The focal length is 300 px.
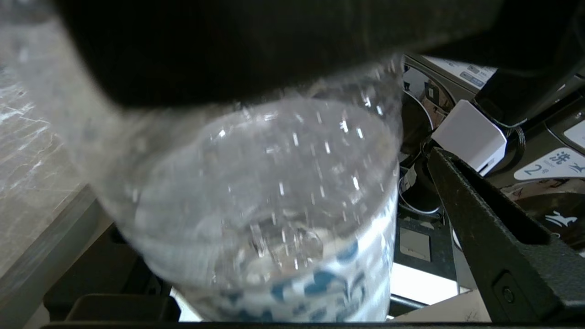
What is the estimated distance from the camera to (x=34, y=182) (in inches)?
10.16

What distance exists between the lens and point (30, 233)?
9.30 inches

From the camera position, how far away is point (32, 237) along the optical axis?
0.23 meters

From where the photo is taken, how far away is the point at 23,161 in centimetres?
26.4

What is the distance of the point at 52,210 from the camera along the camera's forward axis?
25.2cm
